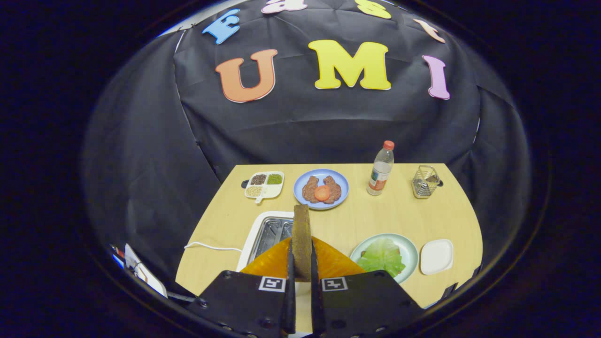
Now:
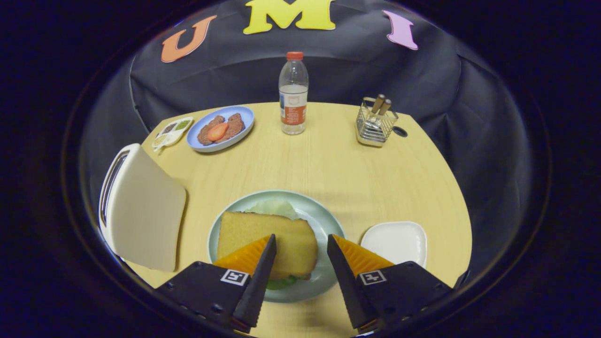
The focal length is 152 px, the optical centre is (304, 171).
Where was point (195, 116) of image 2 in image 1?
[284, 171]
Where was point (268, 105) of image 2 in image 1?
[346, 167]
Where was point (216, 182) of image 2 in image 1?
[336, 232]
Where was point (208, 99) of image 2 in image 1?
[284, 151]
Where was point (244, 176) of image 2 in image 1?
[355, 227]
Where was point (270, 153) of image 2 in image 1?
[366, 210]
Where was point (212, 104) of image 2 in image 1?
[289, 158]
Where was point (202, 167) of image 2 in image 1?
[318, 221]
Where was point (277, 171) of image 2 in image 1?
[374, 223]
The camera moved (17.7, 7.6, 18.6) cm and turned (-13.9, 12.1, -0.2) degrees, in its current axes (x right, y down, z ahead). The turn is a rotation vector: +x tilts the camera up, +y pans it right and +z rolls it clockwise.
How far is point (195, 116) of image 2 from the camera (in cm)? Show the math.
In image 1: (284, 171)
Lens distortion: too large to triangulate
Estimated depth ≈ 42.8 cm
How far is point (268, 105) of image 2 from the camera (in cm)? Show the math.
In image 1: (346, 167)
Lens distortion: too large to triangulate
Estimated depth ≈ 47.0 cm
